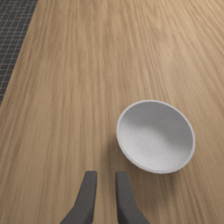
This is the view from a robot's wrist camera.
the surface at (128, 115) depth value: 23 cm
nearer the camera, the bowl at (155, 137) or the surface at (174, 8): The bowl at (155, 137)
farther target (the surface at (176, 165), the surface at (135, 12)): The surface at (135, 12)
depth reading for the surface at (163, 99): 27 cm
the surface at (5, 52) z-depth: 126 cm
